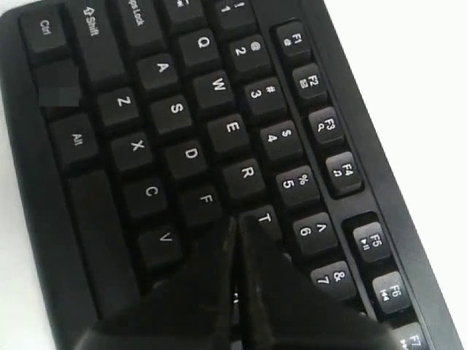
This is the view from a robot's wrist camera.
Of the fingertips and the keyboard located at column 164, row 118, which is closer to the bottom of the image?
The fingertips
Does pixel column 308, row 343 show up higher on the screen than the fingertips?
No
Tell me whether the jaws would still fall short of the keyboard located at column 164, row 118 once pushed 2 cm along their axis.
Yes
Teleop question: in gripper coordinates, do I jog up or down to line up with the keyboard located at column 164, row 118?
Up
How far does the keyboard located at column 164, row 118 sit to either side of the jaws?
1.1 in left
